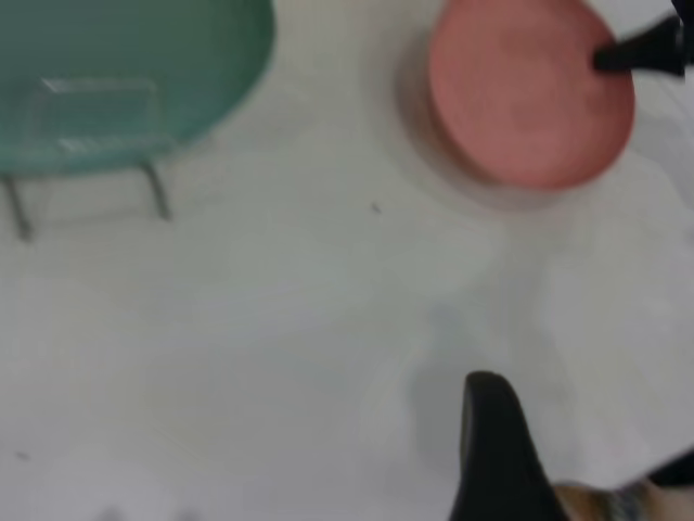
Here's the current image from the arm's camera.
1. Judging by depth only, is the spot at (268, 334) nearer to the viewer than the spot at (390, 114)? Answer yes or no.
yes
2. ok so the spot at (35, 20) and the spot at (634, 131), which one is further away from the camera in this shot
spot at (634, 131)
3. Of the spot at (196, 391) and the spot at (601, 322), which lies nearer to the camera?
spot at (196, 391)
4. Depth estimate for the spot at (612, 193), please. I need it in cm.
62.1
